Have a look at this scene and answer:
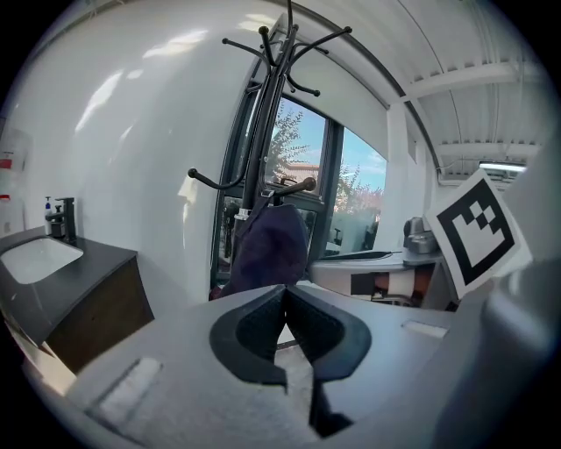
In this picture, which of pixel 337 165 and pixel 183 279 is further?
pixel 337 165

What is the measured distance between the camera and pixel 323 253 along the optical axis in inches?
39.25

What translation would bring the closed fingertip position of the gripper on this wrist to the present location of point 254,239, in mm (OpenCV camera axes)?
(-47, -29, 78)

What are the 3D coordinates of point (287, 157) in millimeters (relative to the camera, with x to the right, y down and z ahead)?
(37, -453, 858)

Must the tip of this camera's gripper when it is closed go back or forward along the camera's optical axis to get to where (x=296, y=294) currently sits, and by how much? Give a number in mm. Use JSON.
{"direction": "back", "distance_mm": 21}

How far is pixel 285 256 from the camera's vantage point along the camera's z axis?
0.19 meters

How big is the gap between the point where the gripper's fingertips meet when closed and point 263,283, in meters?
0.10

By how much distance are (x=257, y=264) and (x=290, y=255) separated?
0.166ft

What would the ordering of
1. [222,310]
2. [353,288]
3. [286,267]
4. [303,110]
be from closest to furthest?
[222,310] → [353,288] → [286,267] → [303,110]

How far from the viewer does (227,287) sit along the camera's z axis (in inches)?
8.29

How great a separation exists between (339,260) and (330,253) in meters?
1.10

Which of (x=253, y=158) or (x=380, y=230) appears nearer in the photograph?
(x=253, y=158)

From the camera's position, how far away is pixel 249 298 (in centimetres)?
7.9

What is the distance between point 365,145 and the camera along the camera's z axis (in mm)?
1038

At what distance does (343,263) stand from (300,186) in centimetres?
12.9

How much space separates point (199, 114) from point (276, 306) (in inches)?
25.16

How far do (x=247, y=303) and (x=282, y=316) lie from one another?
0.04 meters

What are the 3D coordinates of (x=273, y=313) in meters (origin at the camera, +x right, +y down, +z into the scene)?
(-0.006, 0.065, 0.083)

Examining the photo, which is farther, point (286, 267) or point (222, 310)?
point (286, 267)

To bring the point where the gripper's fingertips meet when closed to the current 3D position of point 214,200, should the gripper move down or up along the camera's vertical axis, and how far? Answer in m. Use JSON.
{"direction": "up", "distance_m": 0.138}

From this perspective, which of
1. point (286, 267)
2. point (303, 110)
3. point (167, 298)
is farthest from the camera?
point (303, 110)

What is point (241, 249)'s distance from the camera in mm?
192

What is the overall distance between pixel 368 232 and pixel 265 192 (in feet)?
4.75

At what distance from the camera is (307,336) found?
7.6 centimetres

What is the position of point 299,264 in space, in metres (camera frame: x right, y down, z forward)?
(0.025, 0.060, 0.184)

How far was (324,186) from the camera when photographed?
959 mm

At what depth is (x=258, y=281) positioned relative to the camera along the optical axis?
0.19 m
